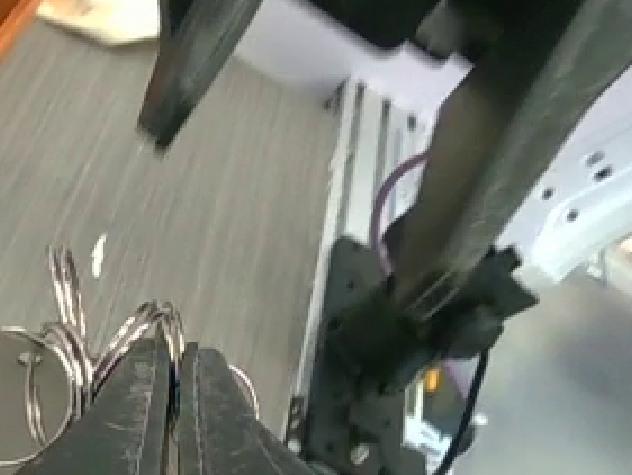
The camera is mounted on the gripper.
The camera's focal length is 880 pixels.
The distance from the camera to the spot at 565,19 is 155 millimeters.
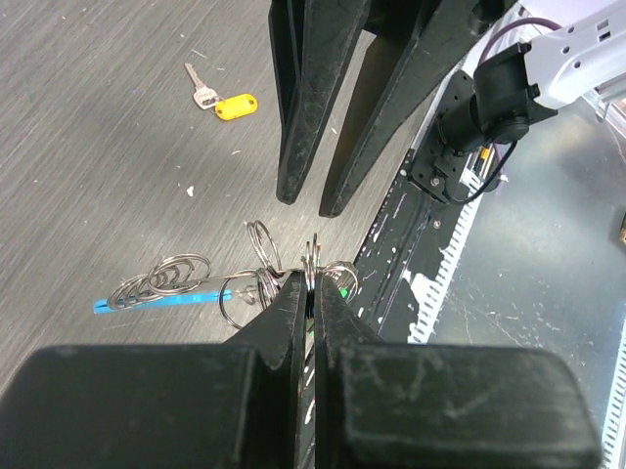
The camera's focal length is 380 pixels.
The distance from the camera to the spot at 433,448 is 29 millimeters.
